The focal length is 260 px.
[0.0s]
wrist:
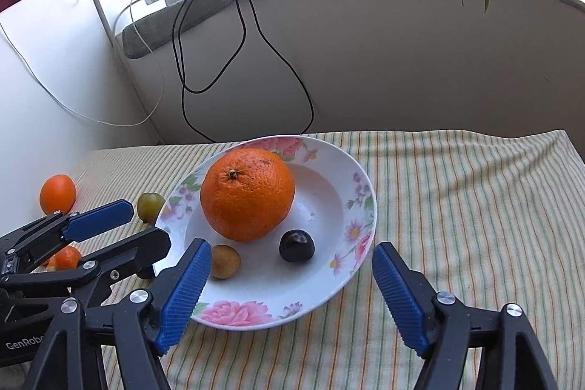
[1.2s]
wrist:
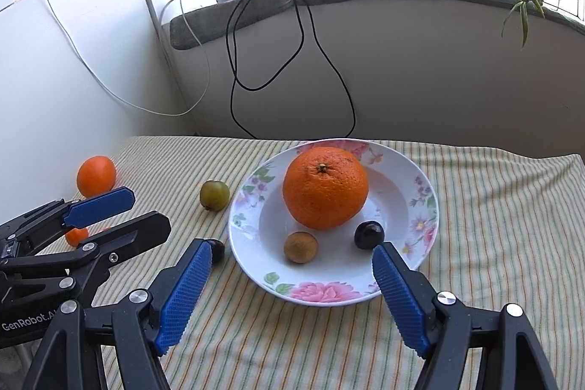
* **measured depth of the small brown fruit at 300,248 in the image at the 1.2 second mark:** 7.7 inches
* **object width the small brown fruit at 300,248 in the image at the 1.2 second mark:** 1.1 inches
